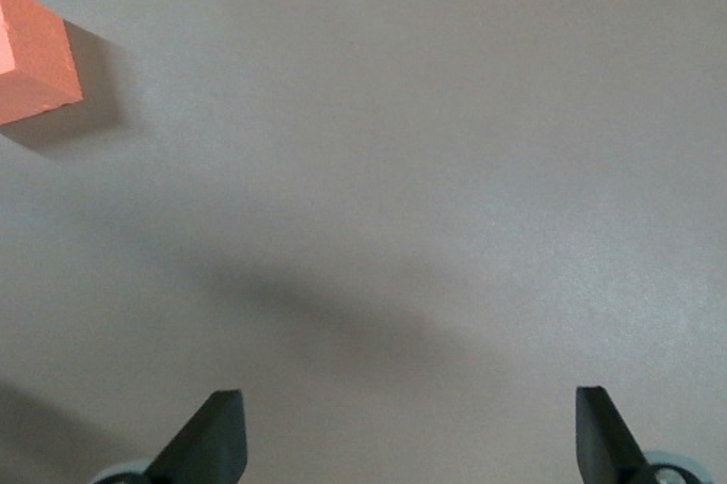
I need to line up with the orange block. How far sideways?
The sideways correction needed to align the end effector with the orange block is 0.229 m left.
find the forward offset of the orange block from the fingertips along the gripper's axis
Along where the gripper points, the separation between its tips and the orange block is 0.174 m.
In the camera on the hand, the orange block is how much up or down from the gripper center line?
The up/down offset of the orange block from the tool axis, in the gripper frame, is 0.105 m up.
